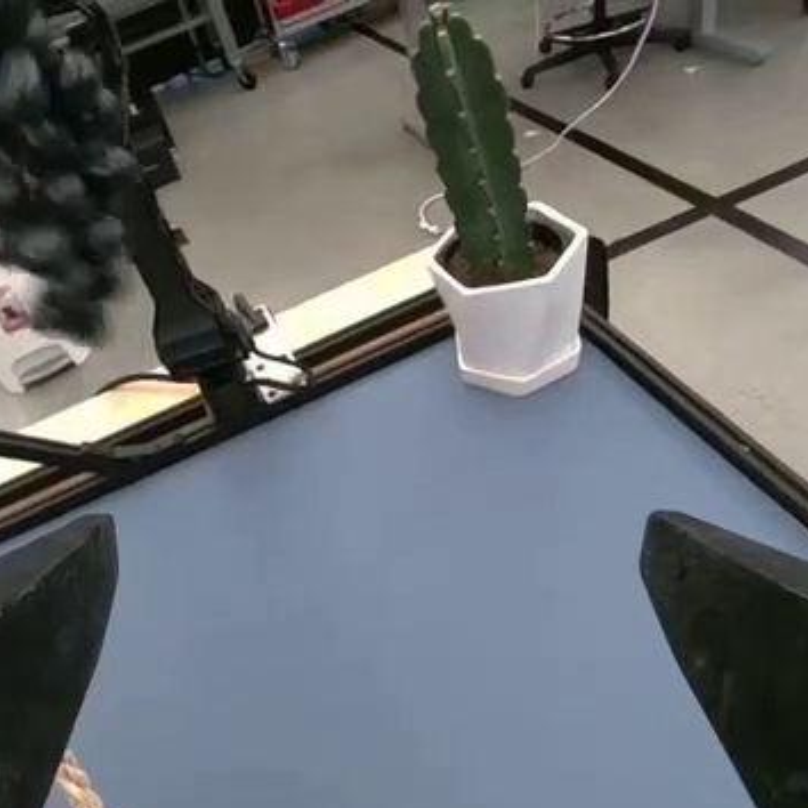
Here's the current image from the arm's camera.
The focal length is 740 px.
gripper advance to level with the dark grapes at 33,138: 0.192 meters.
